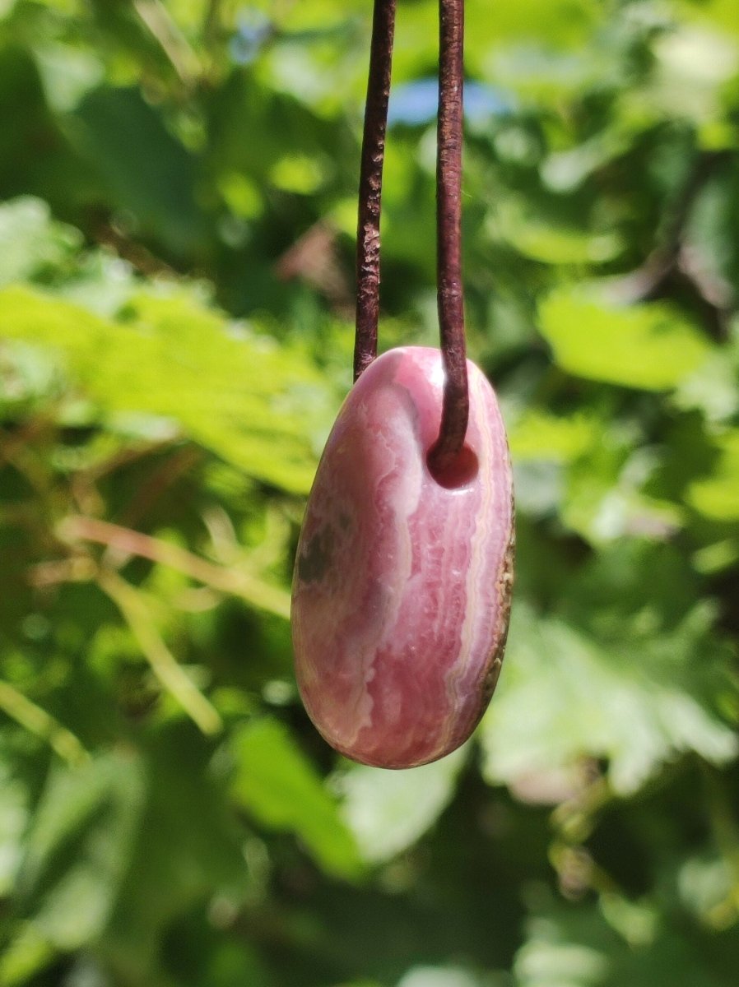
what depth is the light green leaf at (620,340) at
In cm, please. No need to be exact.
49
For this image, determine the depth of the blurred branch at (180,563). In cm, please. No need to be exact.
46
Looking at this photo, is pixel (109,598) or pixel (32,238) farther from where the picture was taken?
pixel (109,598)
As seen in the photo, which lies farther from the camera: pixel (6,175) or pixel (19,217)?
pixel (6,175)
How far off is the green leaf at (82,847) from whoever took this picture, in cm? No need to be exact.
46
